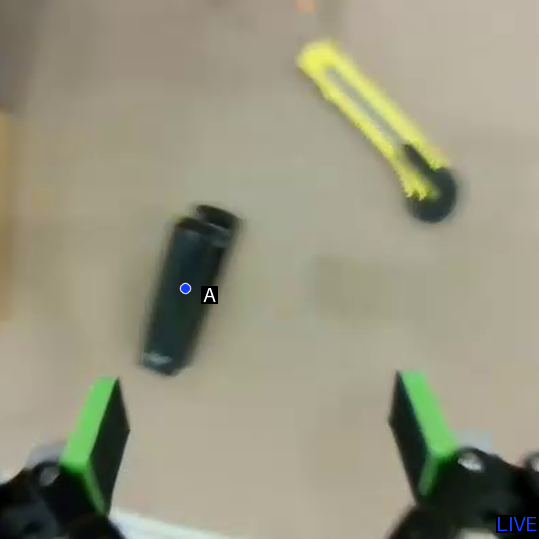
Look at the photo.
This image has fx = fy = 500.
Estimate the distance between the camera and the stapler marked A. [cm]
31.1 cm
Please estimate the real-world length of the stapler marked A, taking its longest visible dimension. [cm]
12.3 cm
